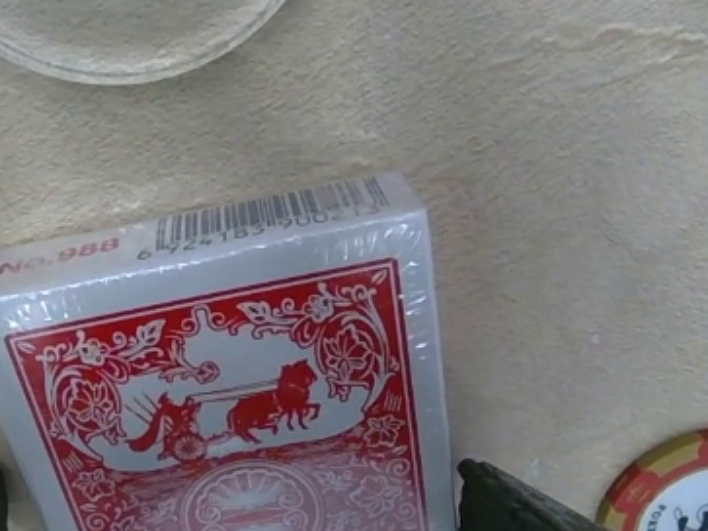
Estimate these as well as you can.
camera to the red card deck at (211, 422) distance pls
That's 122 mm.

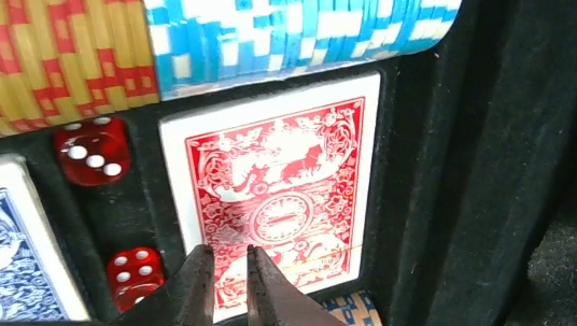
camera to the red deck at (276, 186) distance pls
That's 148 mm.

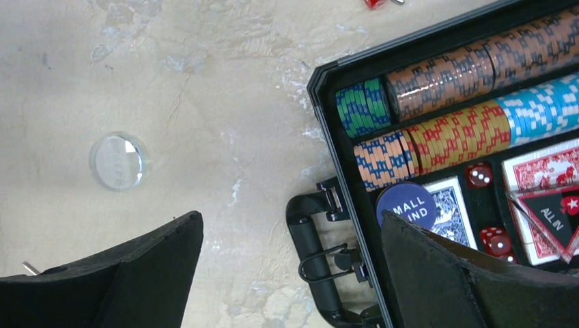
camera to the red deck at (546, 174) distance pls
That's 228 mm.

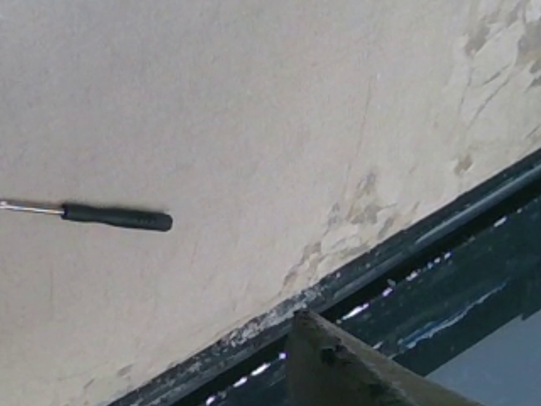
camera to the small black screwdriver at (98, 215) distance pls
That's 293 mm.

